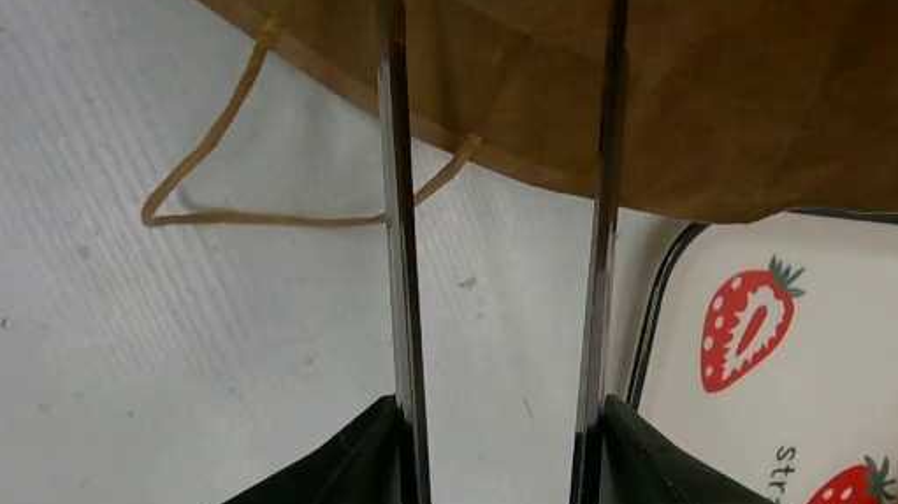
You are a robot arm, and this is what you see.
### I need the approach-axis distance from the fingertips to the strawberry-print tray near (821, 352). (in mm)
112 mm.

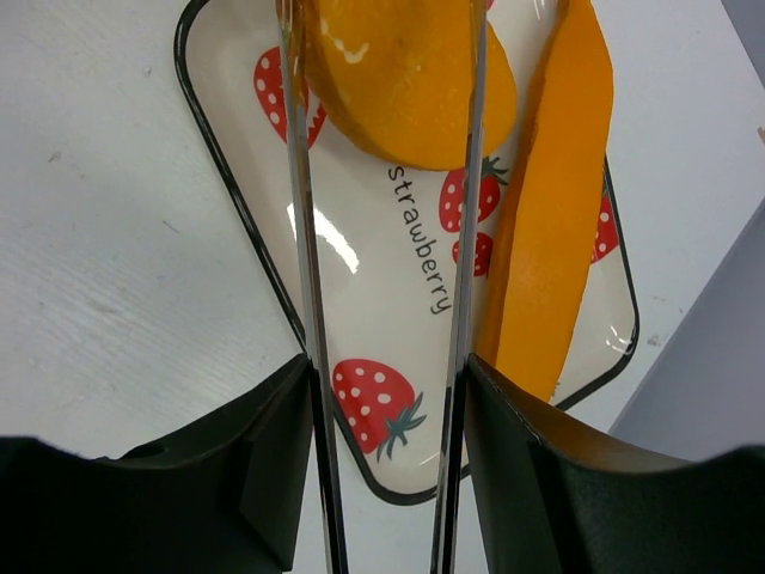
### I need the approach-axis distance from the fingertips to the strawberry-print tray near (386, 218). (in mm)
157 mm.

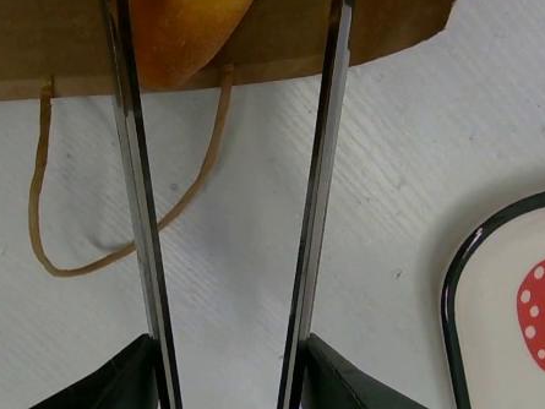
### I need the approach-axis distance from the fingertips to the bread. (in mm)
74 mm.

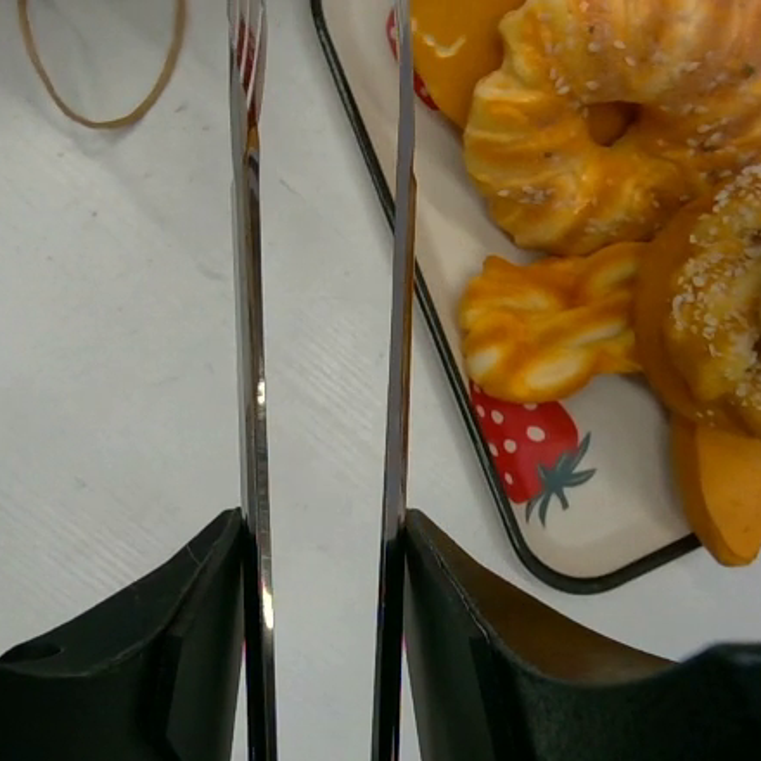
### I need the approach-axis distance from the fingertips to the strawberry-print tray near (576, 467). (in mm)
129 mm.

